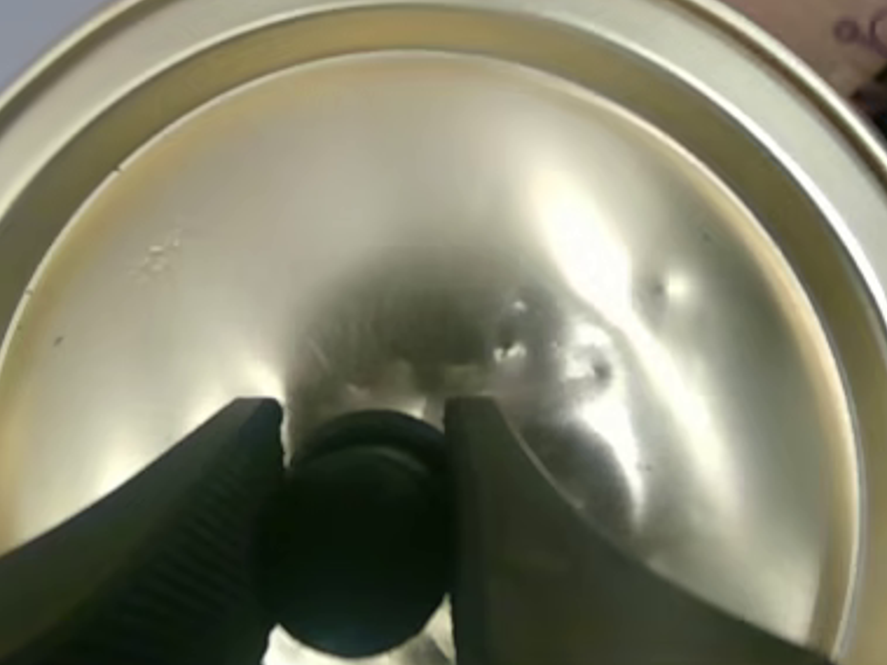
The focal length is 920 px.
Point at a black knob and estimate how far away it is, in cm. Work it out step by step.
Pixel: (363, 546)
Endpoints: (356, 413), (356, 656)
Apparent span = 656 - 413 = 243 px
Actual span: about 3.1 cm
Depth = focal length * actual span / apparent span = 920 * 3.1 / 243 = 11.7 cm
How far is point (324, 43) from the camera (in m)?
0.14
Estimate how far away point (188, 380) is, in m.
0.14
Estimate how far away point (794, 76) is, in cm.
12.8
